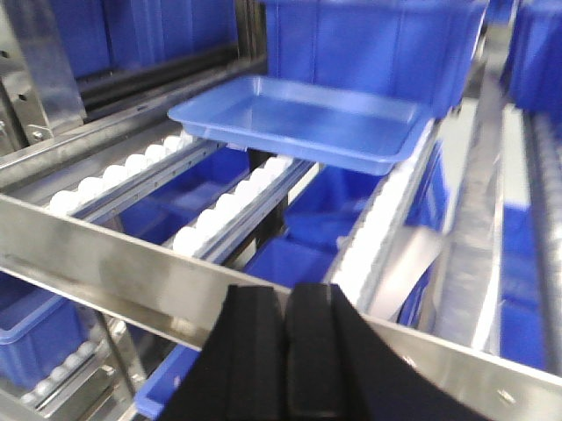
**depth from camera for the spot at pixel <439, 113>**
~0.695 m

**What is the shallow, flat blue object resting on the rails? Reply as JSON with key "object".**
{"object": "tray"}

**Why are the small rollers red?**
They aren't red; they're white.

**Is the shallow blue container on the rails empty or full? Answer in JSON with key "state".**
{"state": "empty"}

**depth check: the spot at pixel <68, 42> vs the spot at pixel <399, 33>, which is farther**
the spot at pixel <68, 42>

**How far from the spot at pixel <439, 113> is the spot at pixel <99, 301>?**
~0.561 m

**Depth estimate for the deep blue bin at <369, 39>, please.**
~0.681 m

